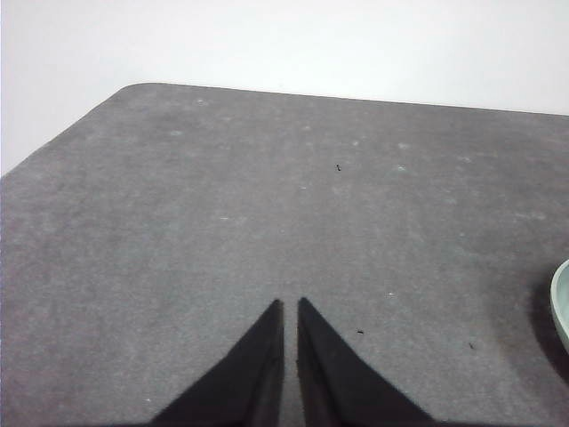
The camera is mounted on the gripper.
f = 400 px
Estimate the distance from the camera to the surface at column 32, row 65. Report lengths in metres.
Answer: Approximately 0.68 m
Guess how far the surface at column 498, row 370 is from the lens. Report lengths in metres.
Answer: Approximately 0.25 m
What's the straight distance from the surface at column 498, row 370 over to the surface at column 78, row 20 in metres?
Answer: Approximately 0.73 m
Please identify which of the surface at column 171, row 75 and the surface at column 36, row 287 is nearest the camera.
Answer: The surface at column 36, row 287
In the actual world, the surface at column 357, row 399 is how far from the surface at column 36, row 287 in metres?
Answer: Approximately 0.28 m
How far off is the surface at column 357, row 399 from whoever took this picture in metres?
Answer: Approximately 0.07 m
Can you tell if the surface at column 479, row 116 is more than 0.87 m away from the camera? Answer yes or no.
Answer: No
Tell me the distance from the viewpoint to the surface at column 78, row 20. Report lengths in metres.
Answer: Approximately 0.64 m
